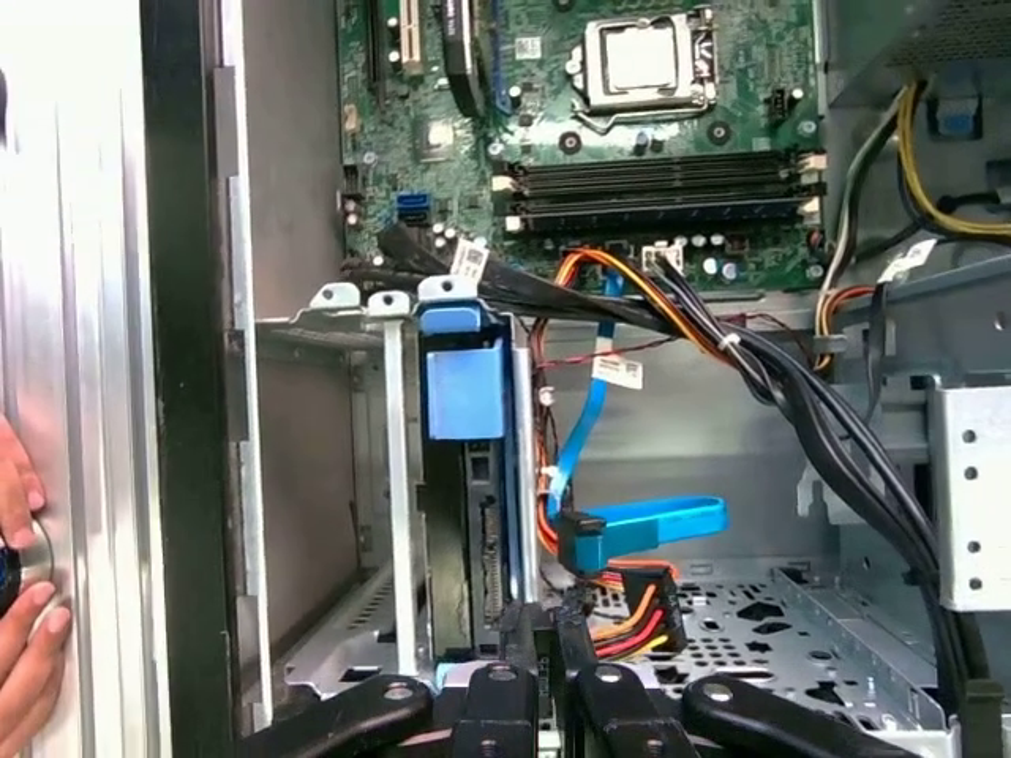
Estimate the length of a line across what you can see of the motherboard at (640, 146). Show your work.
Real size ≈ 24.2 cm
Endpoints: (343, 146), (820, 146)
Apparent size = 820 − 343 = 477 px
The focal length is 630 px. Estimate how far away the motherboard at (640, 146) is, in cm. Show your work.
Distance = focal length × real size / apparent size = 630 × 24.2 / 477 = 32.0 cm
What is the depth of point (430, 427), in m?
0.184
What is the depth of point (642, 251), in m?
0.302
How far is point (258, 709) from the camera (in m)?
0.179
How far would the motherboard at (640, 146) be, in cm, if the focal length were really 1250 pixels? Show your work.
Distance = focal length × real size / apparent size = 1250 × 24.2 / 477 = 63.4 cm
